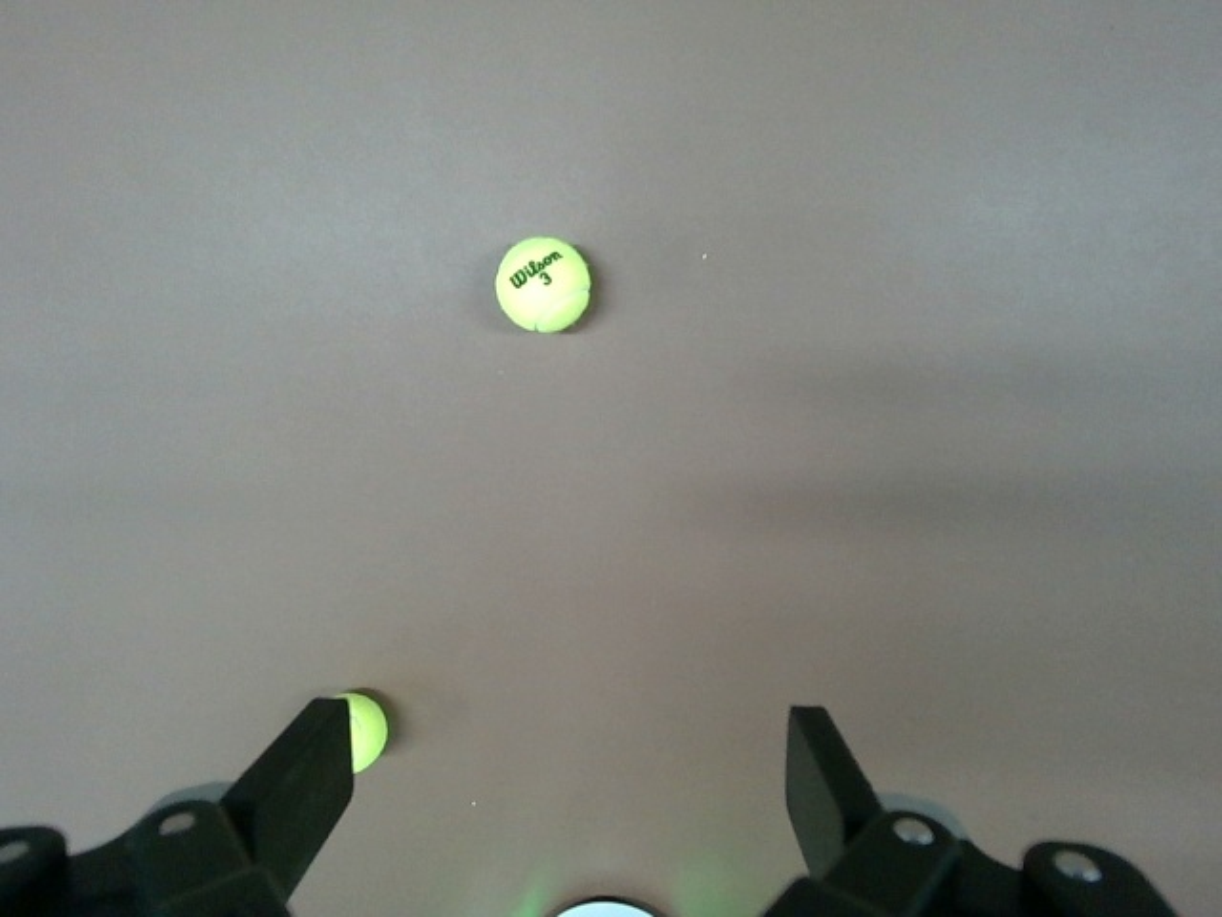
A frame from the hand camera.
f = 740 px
A gripper closing on the tennis ball near [545, 276] needs an opening of about 6.6 cm.
The tennis ball near [545, 276] appears at a camera distance of 51.8 cm.
